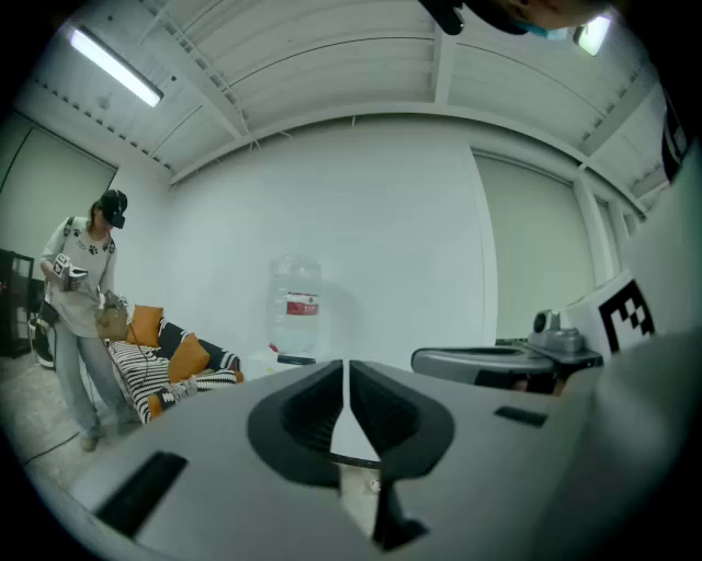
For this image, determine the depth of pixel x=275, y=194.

approx. 1213 millimetres

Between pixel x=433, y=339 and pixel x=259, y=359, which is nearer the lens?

pixel x=259, y=359

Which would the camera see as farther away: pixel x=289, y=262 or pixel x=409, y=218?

pixel x=409, y=218

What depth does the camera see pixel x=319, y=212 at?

approx. 1093 millimetres

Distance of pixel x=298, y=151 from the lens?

approx. 1259 millimetres

